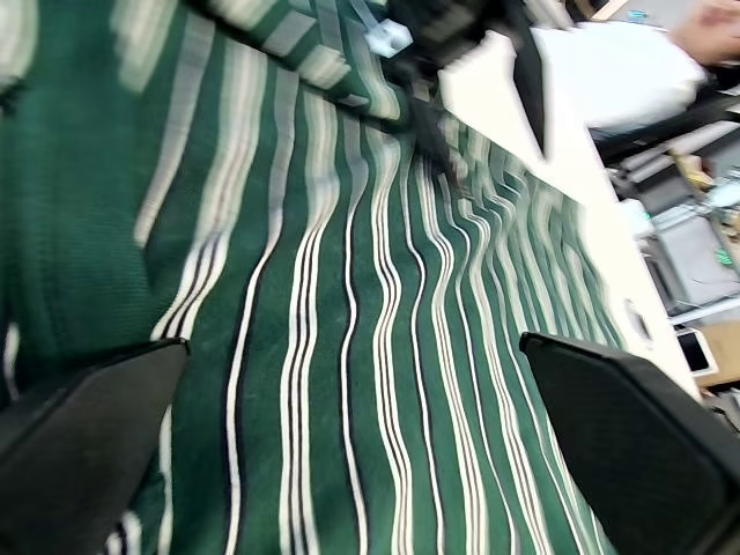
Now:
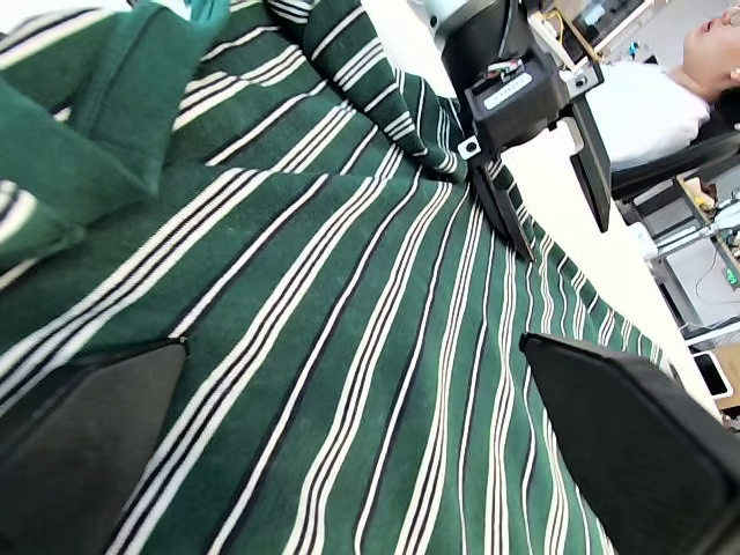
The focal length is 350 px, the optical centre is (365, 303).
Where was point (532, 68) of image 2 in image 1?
out of view
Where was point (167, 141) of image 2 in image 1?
moved
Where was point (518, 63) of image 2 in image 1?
out of view
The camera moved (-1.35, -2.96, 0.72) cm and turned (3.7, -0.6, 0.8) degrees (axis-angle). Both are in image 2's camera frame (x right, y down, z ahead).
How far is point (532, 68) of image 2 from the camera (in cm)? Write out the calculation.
Same point in image 1: out of view, so can't triangulate
Depth by eye ≈ 17.8 cm
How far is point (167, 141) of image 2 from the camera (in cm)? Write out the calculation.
Same point in image 1: it moved, so can't triangulate
Depth by eye ≈ 11.8 cm
